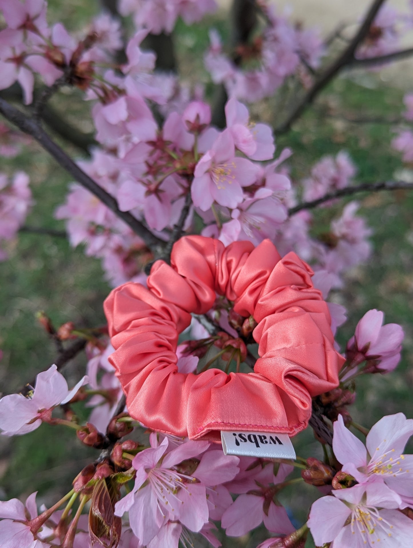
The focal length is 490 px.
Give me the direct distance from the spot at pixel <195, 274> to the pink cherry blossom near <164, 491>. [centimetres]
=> 10.4 centimetres
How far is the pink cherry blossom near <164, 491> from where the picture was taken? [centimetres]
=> 21.5 centimetres
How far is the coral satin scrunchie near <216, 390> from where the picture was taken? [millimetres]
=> 209 millimetres
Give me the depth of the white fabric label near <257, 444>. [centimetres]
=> 20.2 centimetres
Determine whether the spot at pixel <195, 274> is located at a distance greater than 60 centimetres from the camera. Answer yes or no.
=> no
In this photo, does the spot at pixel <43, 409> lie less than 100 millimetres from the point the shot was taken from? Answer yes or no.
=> no
